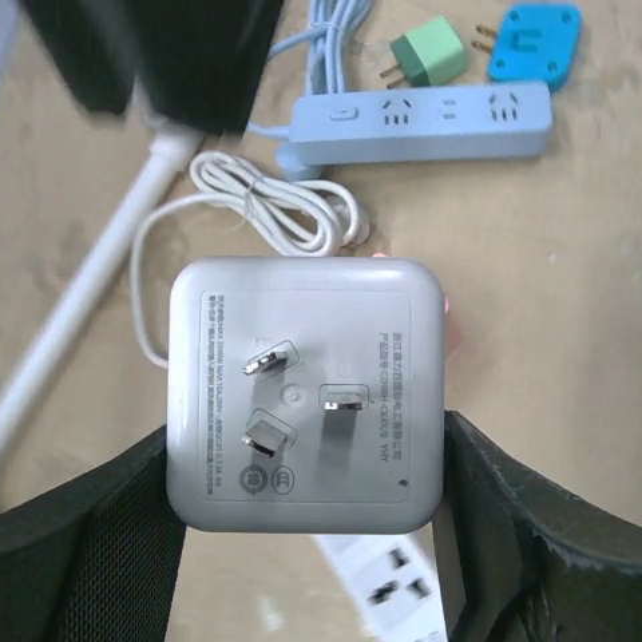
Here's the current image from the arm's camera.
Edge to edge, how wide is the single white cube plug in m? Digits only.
0.056
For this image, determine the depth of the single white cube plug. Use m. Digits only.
0.116
